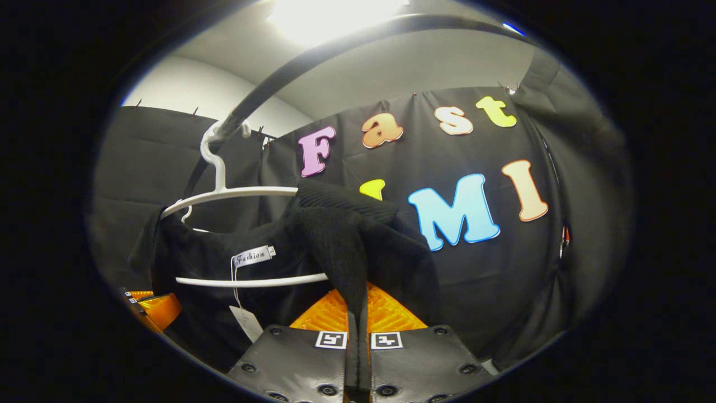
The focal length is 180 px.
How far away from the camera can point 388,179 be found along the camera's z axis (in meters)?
0.795

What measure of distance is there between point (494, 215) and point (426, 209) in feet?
0.982

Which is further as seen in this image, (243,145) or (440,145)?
(243,145)

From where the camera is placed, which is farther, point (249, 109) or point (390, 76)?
point (390, 76)

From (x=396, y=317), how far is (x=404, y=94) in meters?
1.221

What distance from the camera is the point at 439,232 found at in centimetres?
66.4

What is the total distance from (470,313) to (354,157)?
39.97 inches

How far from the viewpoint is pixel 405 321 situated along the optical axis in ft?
0.251

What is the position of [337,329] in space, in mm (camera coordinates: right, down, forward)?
(-11, 73, 71)

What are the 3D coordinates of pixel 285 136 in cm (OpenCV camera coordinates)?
(-53.0, -56.3, 112.9)

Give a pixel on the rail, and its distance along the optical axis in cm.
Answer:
(268, 84), 9.1 cm

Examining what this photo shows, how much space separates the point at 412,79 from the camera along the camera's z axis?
1.640 metres

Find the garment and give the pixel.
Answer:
[347,235]

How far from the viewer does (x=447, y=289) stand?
59.7 centimetres

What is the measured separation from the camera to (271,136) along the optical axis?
3.985 ft

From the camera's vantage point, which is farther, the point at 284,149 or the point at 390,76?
the point at 390,76

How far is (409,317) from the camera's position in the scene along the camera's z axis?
0.262 feet

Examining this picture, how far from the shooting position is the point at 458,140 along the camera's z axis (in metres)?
0.693

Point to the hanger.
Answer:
(235, 193)

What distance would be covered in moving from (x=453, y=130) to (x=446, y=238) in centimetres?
57.8
